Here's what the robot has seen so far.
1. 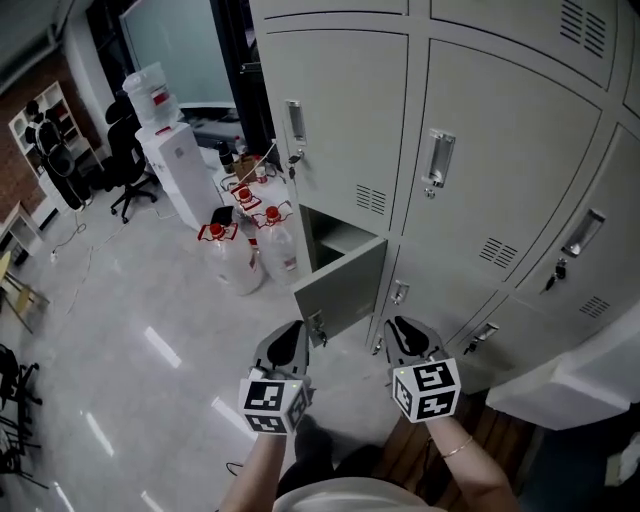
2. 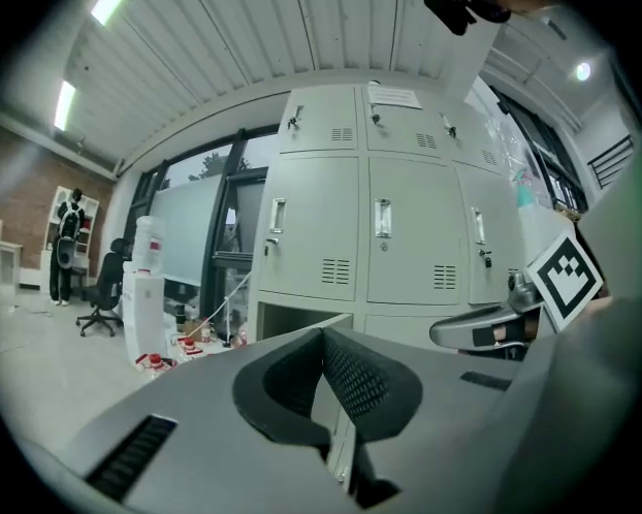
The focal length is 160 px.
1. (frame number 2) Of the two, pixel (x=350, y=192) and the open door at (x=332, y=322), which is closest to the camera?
The open door at (x=332, y=322) is nearer.
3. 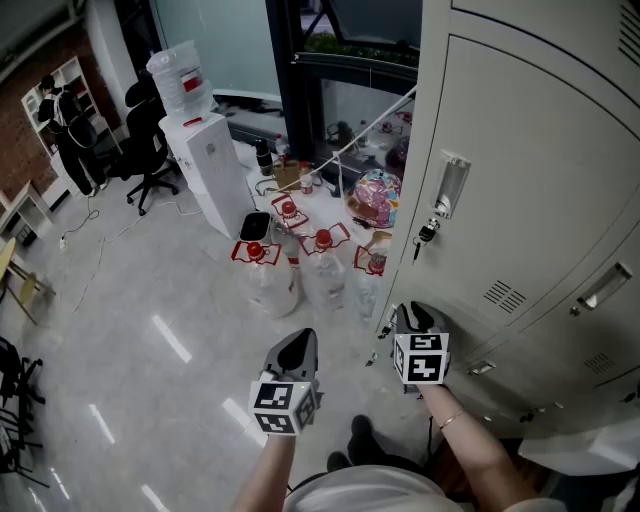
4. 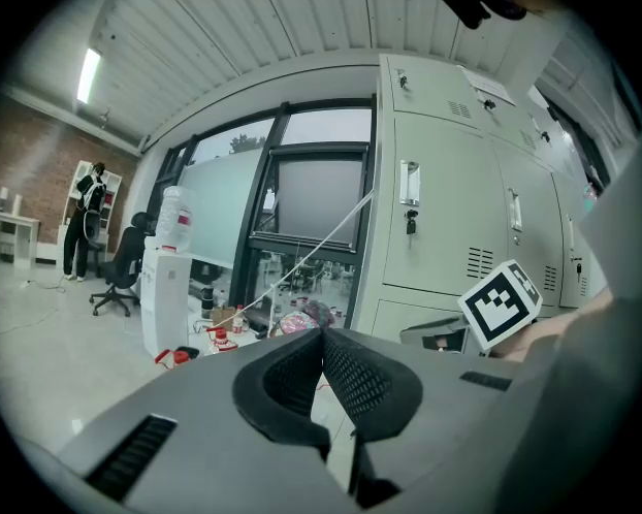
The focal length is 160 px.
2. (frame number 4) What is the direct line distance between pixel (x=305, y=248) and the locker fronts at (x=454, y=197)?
Best guess: 94.7 cm.
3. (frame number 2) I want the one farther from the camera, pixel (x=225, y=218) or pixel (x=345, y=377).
It's pixel (x=225, y=218).
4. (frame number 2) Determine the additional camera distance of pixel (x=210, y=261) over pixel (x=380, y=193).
About 85.6 cm further away.
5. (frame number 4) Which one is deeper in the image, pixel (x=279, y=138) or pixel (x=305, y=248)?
Pixel (x=279, y=138) is further away.
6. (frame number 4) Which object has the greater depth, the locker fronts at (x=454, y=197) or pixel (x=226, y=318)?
Probably pixel (x=226, y=318).
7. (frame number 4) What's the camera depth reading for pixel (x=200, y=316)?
Looks like 105.9 cm.
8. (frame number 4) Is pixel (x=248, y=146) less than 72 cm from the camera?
no
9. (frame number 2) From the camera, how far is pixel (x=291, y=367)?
7.4 cm from the camera.
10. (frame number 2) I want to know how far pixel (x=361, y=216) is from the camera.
Somewhere near 40.5 cm.
